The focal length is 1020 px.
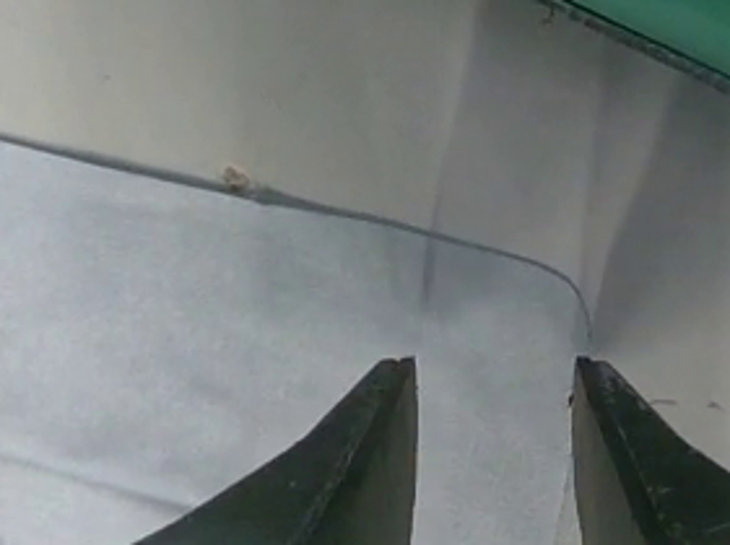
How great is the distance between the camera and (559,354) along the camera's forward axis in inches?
6.09

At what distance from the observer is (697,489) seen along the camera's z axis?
9.2cm

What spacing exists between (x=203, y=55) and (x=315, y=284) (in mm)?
39

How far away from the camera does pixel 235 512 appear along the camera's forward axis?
0.304ft

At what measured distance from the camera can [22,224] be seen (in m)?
0.179

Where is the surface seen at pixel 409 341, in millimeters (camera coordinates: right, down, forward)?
(7, 11, 163)

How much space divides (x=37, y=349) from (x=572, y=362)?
96 millimetres

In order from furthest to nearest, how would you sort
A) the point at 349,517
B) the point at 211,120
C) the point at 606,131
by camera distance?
the point at 211,120 → the point at 606,131 → the point at 349,517

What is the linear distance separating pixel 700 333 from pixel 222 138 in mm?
78

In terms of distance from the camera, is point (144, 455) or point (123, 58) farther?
point (144, 455)

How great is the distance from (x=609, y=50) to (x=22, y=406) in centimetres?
12.6

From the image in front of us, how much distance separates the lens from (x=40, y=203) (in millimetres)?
176

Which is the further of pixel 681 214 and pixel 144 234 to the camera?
pixel 144 234

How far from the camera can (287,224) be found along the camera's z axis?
0.162m

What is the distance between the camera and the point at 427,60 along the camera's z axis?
0.144 m

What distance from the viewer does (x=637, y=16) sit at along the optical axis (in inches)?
4.75

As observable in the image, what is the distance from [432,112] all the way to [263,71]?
26 millimetres

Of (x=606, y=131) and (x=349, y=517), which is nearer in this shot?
(x=349, y=517)

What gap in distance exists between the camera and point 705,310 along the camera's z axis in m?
0.144

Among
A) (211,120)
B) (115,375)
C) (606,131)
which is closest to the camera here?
(606,131)

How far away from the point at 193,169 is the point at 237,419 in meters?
0.045

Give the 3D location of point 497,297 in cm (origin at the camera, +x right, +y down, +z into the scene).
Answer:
(2.0, 0.4, 15.5)

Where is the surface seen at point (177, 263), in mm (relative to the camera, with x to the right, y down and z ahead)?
(-30, -2, 172)
